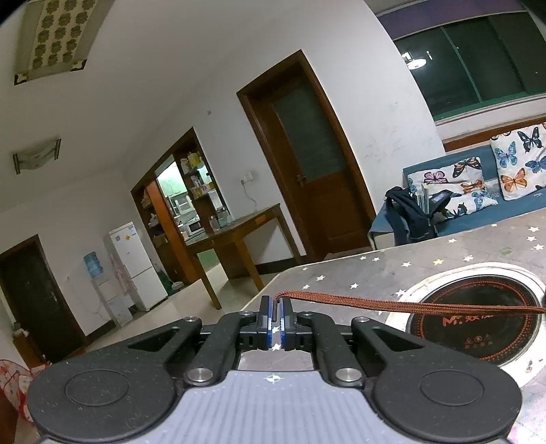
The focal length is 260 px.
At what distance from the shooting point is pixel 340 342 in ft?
0.267

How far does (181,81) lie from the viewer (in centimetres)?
247.0

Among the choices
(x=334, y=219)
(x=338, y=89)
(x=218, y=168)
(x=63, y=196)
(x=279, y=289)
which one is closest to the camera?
(x=279, y=289)

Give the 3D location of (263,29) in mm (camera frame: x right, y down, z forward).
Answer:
(-102, -2082, 1854)

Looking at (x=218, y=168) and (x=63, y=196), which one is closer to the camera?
(x=218, y=168)

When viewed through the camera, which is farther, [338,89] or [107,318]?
[107,318]

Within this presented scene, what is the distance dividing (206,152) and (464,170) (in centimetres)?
270.6

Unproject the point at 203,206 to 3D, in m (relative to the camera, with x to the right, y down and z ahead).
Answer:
(-0.972, -0.477, 3.409)

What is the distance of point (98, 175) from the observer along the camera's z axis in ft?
12.290

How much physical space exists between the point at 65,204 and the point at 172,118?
2437mm

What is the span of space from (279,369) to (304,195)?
2.414m

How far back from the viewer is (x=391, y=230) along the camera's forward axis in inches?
50.86

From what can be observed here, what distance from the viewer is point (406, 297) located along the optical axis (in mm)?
424

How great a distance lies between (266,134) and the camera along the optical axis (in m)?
2.427

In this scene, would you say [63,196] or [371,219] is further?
[63,196]

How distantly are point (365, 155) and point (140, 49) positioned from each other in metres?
2.336

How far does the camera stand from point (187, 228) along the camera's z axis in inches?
186.97

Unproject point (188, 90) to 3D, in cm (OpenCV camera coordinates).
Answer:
(-107.1, -187.8, 264.7)

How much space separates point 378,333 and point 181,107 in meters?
3.467

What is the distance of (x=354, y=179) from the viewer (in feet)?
6.931

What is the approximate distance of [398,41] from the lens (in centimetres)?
177.8

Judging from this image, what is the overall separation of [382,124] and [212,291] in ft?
7.515

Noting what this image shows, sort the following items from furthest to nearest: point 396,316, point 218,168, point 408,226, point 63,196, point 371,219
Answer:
point 63,196 → point 218,168 → point 371,219 → point 408,226 → point 396,316
